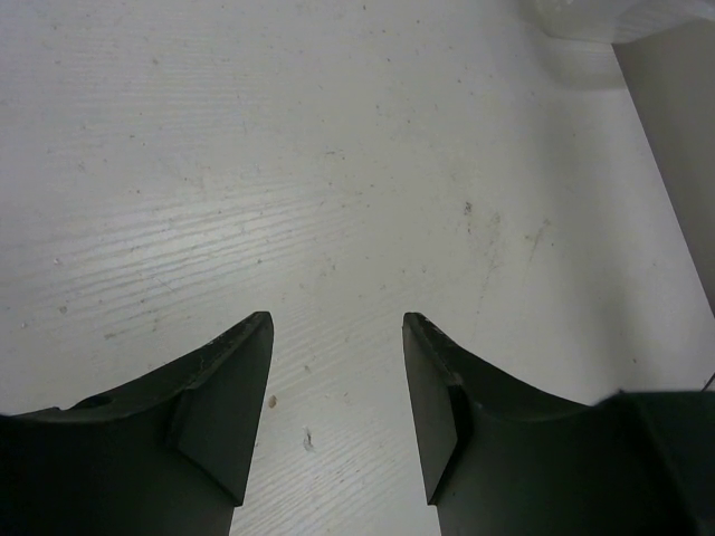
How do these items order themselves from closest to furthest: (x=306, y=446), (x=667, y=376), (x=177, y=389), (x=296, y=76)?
(x=177, y=389)
(x=306, y=446)
(x=296, y=76)
(x=667, y=376)

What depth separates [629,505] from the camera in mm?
36

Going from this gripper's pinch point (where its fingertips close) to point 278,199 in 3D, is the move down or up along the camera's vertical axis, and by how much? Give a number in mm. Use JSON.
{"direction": "up", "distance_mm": 57}

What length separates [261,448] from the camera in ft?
0.67

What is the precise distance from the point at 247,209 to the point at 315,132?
7.0 cm

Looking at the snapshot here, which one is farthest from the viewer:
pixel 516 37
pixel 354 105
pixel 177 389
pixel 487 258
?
pixel 516 37

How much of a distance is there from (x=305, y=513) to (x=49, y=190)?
18.5 cm

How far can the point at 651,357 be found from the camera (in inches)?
17.05

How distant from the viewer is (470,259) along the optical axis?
1.023 feet

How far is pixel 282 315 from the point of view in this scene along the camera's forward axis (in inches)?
8.80

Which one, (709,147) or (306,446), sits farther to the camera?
(709,147)

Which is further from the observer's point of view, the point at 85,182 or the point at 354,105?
the point at 354,105

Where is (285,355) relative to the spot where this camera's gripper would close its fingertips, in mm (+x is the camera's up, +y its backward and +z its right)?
(-25, -70, -27)

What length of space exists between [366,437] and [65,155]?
0.20 m

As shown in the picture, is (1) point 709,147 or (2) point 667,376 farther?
(1) point 709,147

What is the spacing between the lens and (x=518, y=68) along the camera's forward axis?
1.319ft

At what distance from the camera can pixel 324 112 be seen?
266mm

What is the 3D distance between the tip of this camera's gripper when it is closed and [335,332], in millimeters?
91

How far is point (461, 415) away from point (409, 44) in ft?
1.04

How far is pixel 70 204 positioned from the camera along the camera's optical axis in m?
0.18

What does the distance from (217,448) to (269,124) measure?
0.19 metres

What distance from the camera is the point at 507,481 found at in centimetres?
5.6

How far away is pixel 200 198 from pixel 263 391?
11.4 centimetres

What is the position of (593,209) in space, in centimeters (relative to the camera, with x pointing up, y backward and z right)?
(6.4, -42.6, 24.1)

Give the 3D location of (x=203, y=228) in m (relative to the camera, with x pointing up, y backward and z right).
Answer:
(0.022, -0.210, -0.070)

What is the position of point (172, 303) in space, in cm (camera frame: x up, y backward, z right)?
(-1.3, -19.6, -8.0)

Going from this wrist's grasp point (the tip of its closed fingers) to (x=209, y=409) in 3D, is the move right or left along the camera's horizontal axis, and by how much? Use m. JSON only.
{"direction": "left", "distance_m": 0.024}
